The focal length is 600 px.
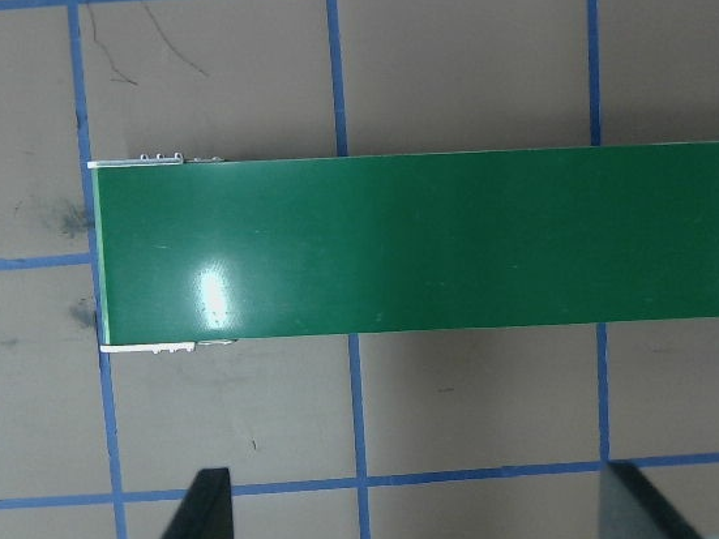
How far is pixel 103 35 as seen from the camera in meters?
0.562

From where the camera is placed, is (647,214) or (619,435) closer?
(647,214)

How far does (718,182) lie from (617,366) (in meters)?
0.196

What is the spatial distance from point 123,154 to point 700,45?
55.6cm

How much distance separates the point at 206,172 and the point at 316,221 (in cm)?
9.9

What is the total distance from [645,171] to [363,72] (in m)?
0.265

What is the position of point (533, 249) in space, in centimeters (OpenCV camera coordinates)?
(14.7, -1.7, 50.8)

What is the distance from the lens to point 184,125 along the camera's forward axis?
569 mm

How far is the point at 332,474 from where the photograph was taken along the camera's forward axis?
1.963 feet

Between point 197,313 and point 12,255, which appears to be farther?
point 12,255

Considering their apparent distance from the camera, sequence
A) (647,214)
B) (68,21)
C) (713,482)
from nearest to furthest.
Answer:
(647,214) < (68,21) < (713,482)

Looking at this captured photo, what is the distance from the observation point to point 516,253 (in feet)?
1.669

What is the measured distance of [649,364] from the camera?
58.8 cm

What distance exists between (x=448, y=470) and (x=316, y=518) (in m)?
0.139

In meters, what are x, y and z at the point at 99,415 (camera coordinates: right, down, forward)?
(-0.253, 0.142, 0.593)

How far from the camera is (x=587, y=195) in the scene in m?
0.504

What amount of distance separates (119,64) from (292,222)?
0.235 meters

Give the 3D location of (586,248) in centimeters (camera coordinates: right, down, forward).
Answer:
(19.2, -1.8, 50.8)

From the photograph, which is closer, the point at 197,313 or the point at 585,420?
the point at 197,313

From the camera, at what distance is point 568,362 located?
1.929ft

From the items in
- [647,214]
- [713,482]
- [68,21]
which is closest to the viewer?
[647,214]

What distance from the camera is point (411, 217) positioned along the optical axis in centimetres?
50.6

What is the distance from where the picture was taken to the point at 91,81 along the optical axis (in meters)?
0.565
